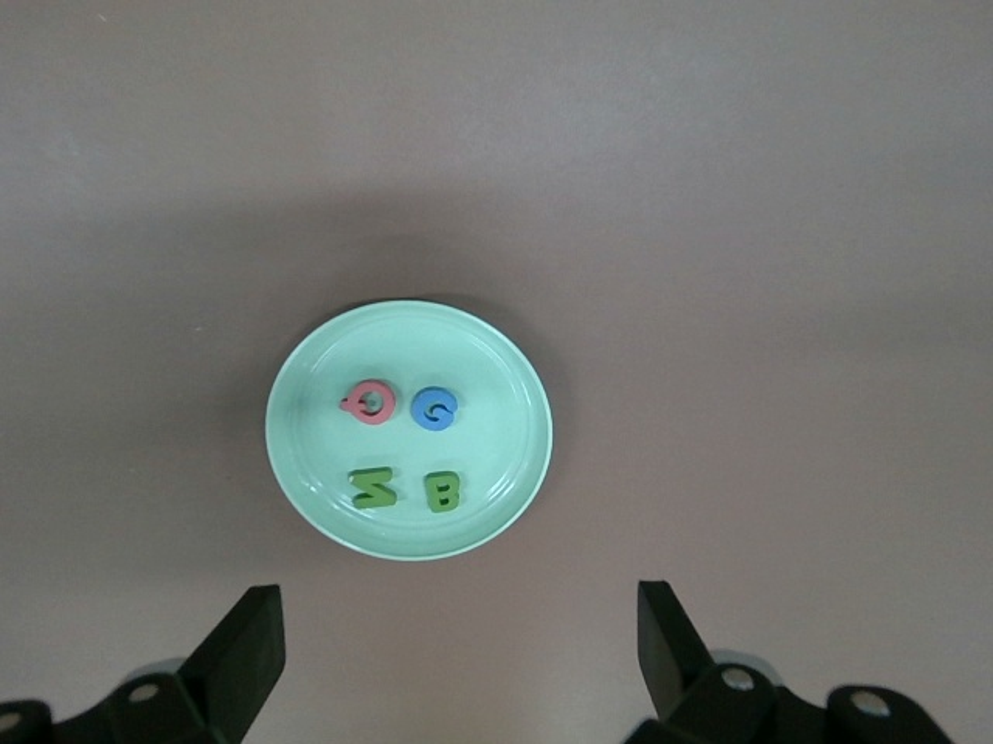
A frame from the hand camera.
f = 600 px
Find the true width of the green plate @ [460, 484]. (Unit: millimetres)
196 millimetres
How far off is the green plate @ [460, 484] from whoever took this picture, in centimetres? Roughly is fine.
45 centimetres
